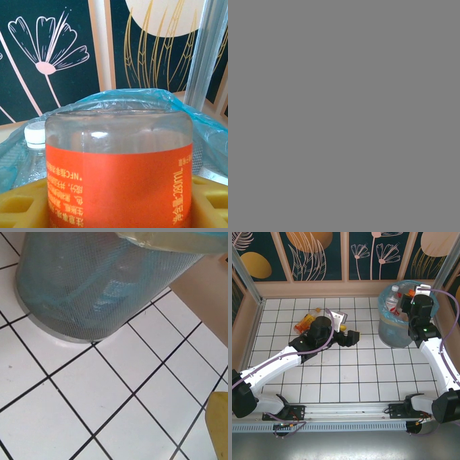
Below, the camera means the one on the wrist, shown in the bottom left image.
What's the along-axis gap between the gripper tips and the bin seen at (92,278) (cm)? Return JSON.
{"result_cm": 22.0}
